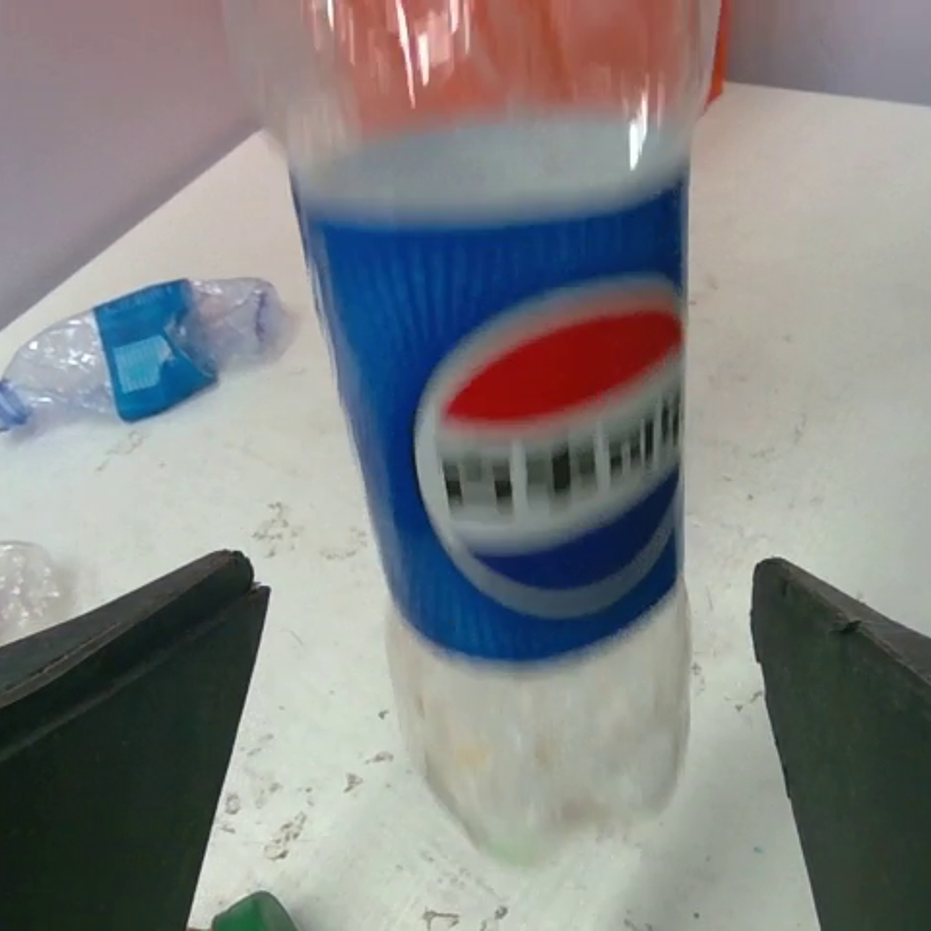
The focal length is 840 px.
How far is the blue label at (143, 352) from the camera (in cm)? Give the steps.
Actual size ~ 6.0 cm
Opposite edges: (107, 363), (195, 338)
Apparent size = sqrt((195 - 107)**2 + (363 - 338)**2) = 91 px
Depth = focal length * actual size / apparent size = 840 * 6.0 / 91 = 55.4 cm
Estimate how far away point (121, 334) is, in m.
0.555
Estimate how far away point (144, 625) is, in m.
0.105
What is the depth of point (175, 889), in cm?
11.5
